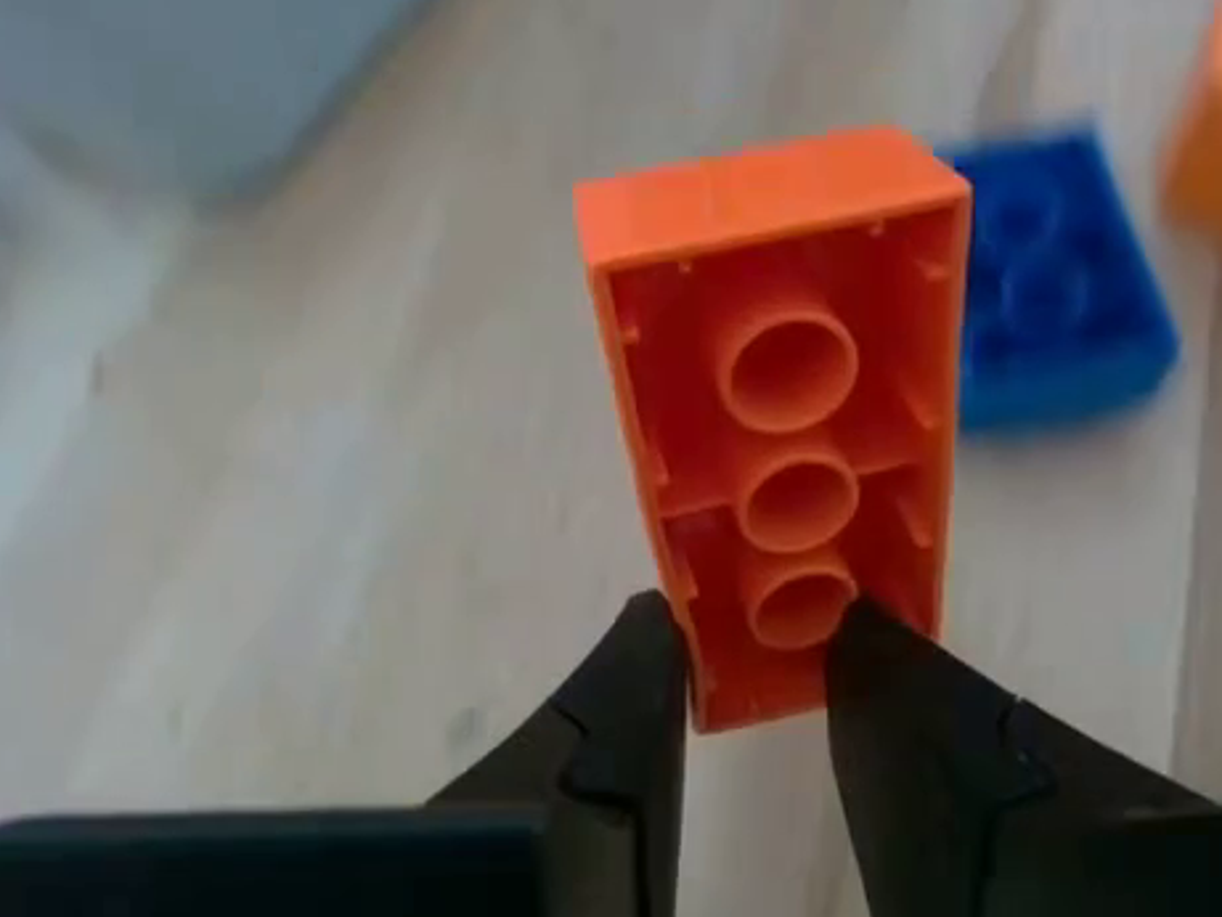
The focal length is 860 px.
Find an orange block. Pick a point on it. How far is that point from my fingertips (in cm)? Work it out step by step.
Where the fingertips would meet: at (744, 624), depth ~ 11.0 cm
Orange block: at (775, 409), depth ~ 8.2 cm
Ahead = object depth - fingertip depth = 8.2 - 11.0 = -2.8 cm
Right of the fingertips ~ 0.1 cm
Down from the fingertips ~ -2.5 cm
Distance = sqrt(ahead**2 + right**2 + down**2) = sqrt((-2.8)**2 + 0.1**2 + (-2.5)**2) = 3.8 cm
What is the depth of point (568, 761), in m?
0.065
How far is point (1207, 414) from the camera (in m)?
0.151
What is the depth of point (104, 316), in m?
0.216
